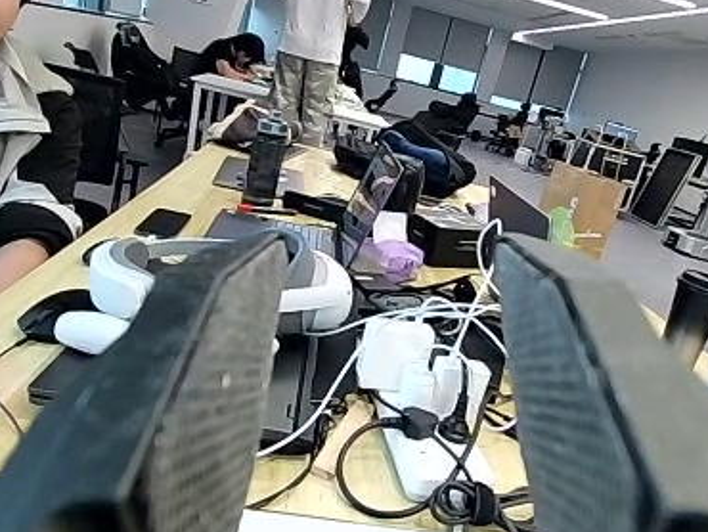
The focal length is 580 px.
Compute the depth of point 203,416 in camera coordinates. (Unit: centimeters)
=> 6.9 cm
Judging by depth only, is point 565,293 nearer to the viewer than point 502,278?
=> yes
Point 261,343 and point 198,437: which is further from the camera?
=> point 261,343
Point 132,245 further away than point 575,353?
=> yes
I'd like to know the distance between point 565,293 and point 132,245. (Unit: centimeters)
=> 70.5 cm
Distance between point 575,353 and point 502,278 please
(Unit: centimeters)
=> 3.1 cm
